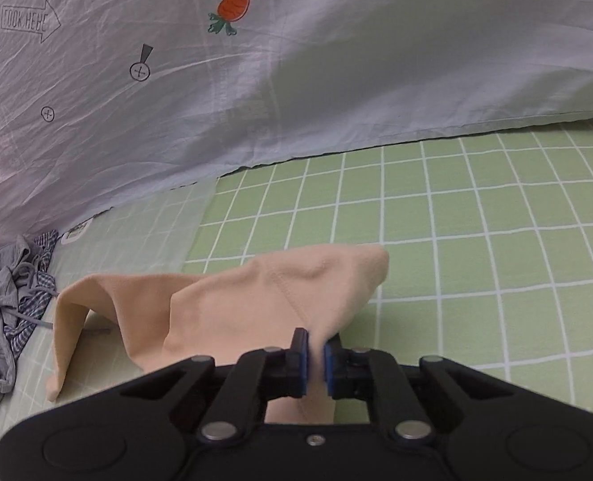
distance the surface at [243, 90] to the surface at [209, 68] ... 2 inches
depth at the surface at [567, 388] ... 5 inches
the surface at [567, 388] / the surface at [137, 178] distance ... 21 inches
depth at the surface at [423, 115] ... 11 inches
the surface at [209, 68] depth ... 12 inches
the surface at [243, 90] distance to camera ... 12 inches
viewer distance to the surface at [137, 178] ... 18 inches
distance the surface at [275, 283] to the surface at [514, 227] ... 7 inches
